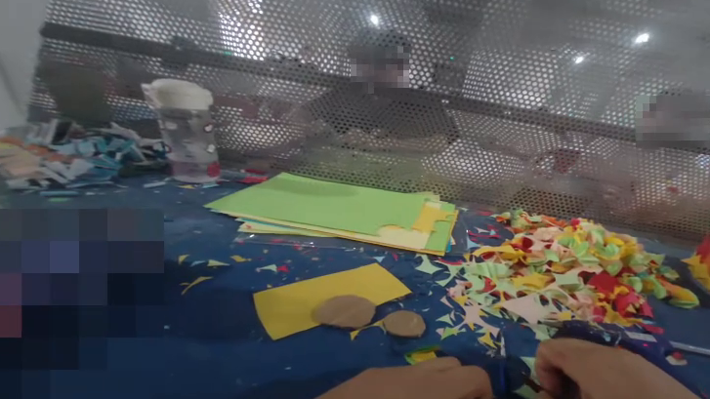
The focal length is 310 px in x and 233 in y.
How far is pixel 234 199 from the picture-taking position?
551mm

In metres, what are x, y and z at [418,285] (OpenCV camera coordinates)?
(0.072, 0.134, 0.348)

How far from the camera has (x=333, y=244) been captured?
439 mm

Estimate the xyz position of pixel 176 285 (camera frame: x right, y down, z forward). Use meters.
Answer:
(-0.167, 0.113, 0.354)

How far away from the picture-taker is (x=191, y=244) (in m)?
0.424

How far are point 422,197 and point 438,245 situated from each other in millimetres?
194

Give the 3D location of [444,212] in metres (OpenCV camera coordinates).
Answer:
(0.163, 0.031, 0.548)

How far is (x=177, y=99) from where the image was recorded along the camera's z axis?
568mm

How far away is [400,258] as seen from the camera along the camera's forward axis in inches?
16.06

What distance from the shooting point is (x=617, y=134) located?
117.7 centimetres

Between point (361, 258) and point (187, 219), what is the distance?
243 mm

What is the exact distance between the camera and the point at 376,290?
0.332 m

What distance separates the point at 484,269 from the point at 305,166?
51.1cm

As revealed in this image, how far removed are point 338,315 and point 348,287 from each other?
0.046 meters

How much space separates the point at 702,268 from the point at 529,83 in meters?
1.231

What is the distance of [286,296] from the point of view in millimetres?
332

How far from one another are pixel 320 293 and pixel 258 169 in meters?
0.477

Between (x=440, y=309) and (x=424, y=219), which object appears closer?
(x=440, y=309)

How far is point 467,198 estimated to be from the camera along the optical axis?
0.645 m

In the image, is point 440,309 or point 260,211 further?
point 260,211
